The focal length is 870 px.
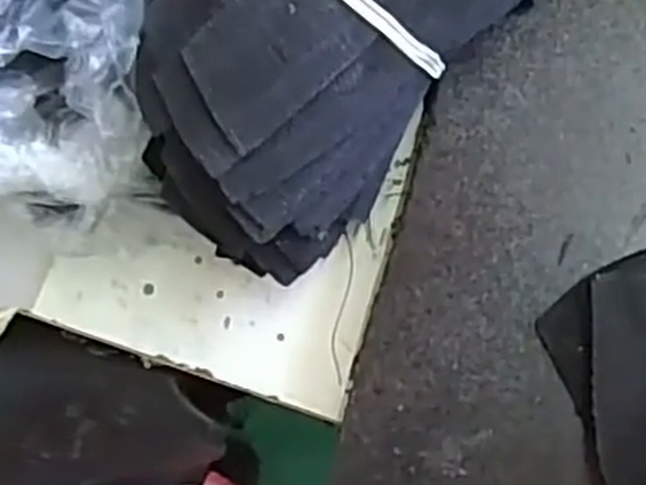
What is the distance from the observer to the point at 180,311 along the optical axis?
1.078 feet

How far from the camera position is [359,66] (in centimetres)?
24.8

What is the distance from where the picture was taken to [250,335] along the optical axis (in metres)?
0.32

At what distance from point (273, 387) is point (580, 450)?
0.11 meters

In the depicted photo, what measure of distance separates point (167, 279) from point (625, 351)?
164 millimetres

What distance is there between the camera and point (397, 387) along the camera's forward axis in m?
0.29

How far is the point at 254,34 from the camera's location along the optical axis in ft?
0.79

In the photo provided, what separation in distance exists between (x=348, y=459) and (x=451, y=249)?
77 mm

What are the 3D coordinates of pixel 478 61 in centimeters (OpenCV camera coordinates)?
(5.4, -6.3, 29.3)

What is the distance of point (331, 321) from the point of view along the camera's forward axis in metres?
0.32

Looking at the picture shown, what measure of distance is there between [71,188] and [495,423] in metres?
0.15

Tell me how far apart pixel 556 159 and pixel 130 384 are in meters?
0.18

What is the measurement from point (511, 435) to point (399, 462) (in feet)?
0.12

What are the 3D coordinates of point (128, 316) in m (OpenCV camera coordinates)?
(-0.068, 0.026, 0.331)

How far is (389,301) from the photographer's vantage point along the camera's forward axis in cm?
29.7

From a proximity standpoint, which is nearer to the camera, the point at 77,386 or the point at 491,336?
the point at 491,336

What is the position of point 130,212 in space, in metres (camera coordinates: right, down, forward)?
(-0.062, -0.011, 0.298)

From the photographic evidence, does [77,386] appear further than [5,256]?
Yes

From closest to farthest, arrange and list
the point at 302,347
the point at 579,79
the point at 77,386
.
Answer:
the point at 579,79, the point at 302,347, the point at 77,386

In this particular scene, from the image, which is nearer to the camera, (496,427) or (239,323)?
(496,427)

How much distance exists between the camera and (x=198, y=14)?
246 millimetres

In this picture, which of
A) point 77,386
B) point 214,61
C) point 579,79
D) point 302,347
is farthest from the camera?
point 77,386

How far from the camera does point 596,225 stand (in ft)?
0.92
